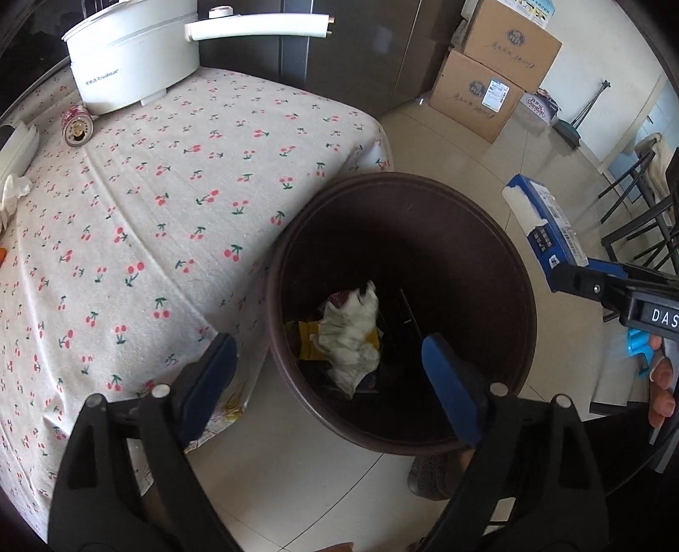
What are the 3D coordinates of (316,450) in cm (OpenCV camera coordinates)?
(-2.0, 31.0, 36.2)

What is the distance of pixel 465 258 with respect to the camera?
0.29m

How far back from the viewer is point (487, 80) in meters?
0.65

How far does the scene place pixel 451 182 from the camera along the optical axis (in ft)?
2.22

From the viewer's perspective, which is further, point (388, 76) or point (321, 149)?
point (388, 76)

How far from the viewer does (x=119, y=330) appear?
116 mm

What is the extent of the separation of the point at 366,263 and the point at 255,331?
0.636 feet

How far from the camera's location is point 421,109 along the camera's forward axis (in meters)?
0.86

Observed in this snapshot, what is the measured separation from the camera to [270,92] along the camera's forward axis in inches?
10.41

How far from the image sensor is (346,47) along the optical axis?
374mm

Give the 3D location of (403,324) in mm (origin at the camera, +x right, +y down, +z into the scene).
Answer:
(116, 89, 387)

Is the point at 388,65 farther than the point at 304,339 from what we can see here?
Yes

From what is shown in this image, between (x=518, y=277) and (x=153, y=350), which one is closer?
(x=153, y=350)

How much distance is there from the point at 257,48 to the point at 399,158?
48.2 cm

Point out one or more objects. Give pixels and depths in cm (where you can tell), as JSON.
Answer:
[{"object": "tipped red can", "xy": [76, 126]}, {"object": "crumpled white wrapper", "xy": [352, 334], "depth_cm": 33.2}, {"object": "table", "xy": [149, 192], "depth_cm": 17.1}, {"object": "white long-handled pot", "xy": [136, 51]}, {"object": "dark brown round bin", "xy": [500, 238], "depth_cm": 23.7}]

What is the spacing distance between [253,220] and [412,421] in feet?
0.72

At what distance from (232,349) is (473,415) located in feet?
0.31

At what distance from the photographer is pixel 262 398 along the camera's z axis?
0.39 meters
